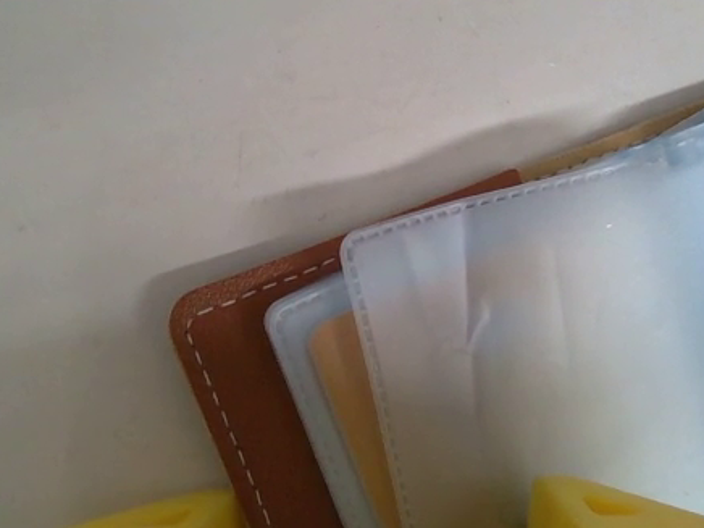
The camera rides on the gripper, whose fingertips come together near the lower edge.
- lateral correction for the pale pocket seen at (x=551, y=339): Right.
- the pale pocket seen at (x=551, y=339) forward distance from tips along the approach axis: 1.2 centimeters.
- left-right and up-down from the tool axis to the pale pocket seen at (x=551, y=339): Right 2.5 centimeters, then up 2.2 centimeters.
